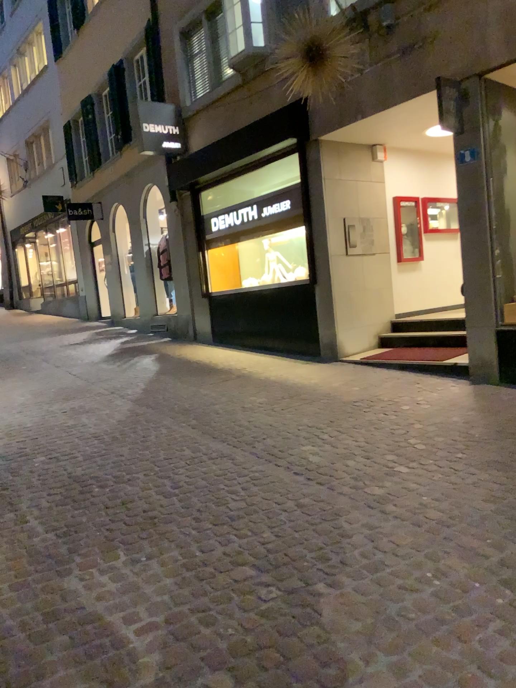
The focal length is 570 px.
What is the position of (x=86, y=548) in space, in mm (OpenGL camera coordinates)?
(-875, -1086, -2910)

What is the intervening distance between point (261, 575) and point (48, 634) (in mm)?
910

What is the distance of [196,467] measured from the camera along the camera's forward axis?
13.1ft

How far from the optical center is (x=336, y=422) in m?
4.87

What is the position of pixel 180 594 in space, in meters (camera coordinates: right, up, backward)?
(-0.33, -1.12, -2.46)

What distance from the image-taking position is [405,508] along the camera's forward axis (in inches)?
127

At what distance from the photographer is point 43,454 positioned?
440 cm

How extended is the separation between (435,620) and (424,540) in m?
0.64

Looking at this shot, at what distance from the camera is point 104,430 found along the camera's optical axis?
497 centimetres

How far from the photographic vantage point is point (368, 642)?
2.11 metres

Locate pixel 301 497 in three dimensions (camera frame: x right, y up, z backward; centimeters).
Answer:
(27, -97, -344)

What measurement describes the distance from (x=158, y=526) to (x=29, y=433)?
237 centimetres

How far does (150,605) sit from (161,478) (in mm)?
1457

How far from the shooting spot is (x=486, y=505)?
10.4ft

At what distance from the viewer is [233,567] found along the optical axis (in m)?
2.66

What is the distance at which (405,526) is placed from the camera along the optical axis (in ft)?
9.83
